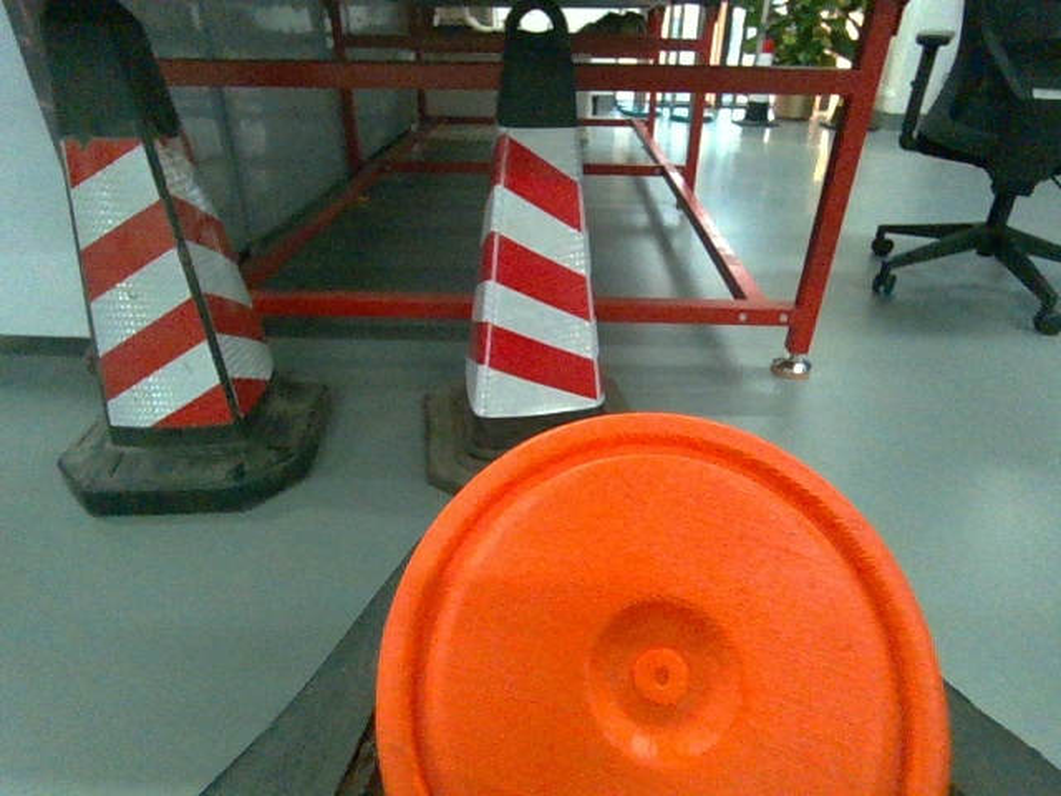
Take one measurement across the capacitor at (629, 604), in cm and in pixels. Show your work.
True size ≈ 5.0 cm
Opposite edges: (392, 604), (917, 604)
Size in the image = 917 - 392 = 525 px
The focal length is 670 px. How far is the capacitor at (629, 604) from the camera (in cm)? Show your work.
Distance = focal length · true size / size in the image = 670 · 5.0 / 525 = 6.4 cm
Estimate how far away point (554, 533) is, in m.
0.063
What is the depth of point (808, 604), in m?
0.062
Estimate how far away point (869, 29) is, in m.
1.031
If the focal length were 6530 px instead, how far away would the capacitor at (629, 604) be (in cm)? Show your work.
Distance = focal length · true size / size in the image = 6530 · 5.0 / 525 = 62.2 cm
